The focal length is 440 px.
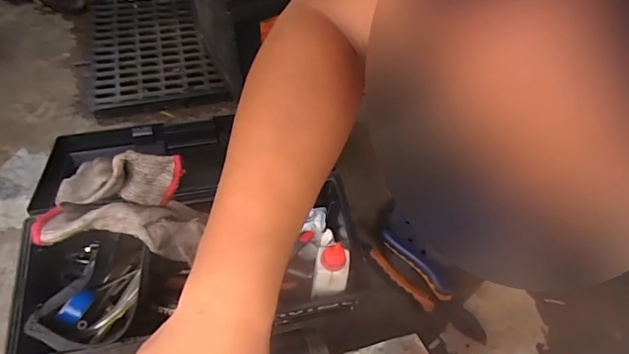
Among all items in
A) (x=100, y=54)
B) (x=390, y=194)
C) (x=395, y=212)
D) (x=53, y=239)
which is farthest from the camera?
(x=100, y=54)

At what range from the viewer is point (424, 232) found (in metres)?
0.58

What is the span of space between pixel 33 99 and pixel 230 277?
25.40 inches

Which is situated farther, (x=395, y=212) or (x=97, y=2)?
(x=97, y=2)

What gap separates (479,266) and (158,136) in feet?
1.63

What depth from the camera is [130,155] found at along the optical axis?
1.480 ft

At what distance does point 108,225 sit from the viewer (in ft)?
1.48

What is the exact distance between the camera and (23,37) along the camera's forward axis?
797mm

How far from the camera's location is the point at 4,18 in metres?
0.82

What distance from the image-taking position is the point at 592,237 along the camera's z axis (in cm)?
51.5

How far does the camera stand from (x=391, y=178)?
25.90 inches

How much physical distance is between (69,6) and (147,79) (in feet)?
0.90

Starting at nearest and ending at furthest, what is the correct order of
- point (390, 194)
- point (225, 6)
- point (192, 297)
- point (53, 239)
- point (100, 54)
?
point (192, 297) → point (53, 239) → point (225, 6) → point (390, 194) → point (100, 54)

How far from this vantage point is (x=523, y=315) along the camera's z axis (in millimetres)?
565

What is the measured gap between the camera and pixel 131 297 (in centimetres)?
43.8

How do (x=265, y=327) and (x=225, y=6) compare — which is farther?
(x=225, y=6)

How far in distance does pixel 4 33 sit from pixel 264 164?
30.78 inches

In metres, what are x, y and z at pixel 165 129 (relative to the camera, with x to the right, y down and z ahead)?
(-0.228, -0.072, 0.666)

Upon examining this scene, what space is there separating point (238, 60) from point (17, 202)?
37.3 centimetres

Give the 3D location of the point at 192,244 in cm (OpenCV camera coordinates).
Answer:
(-13.6, 7.5, 48.5)

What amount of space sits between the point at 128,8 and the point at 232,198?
0.70m

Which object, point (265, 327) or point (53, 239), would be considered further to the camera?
point (53, 239)

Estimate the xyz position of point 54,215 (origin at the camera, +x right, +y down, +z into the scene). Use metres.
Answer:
(-0.284, 0.042, 0.477)
